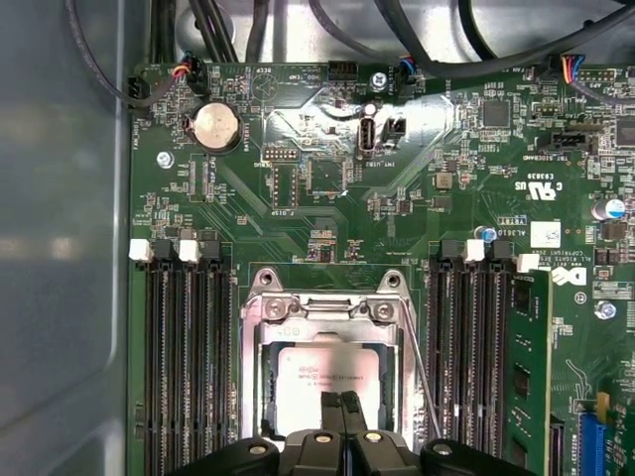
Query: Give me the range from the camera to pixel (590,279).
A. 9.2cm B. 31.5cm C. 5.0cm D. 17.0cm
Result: D
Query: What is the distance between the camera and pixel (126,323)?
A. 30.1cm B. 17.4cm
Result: B
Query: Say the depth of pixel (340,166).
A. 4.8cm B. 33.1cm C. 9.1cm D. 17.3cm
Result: D
